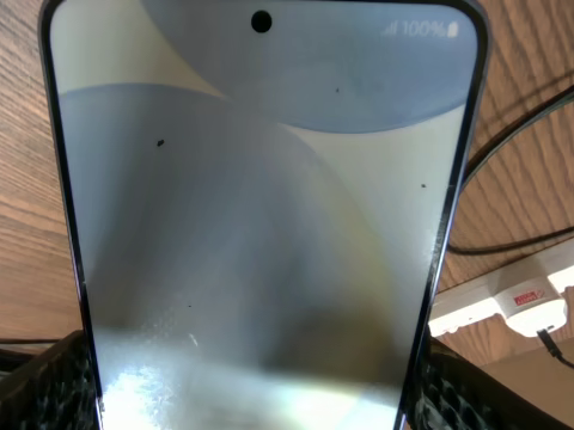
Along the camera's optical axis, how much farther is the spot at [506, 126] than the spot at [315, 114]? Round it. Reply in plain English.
Looks like 17 cm.
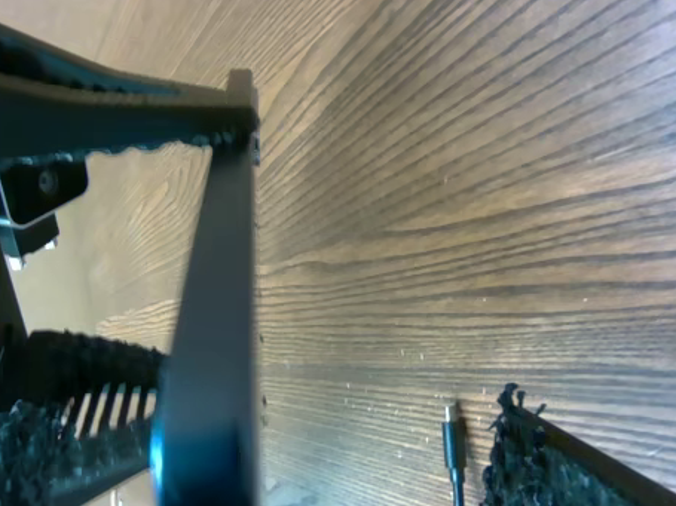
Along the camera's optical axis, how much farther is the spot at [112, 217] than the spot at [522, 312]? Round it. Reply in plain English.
Looks like 44 cm.
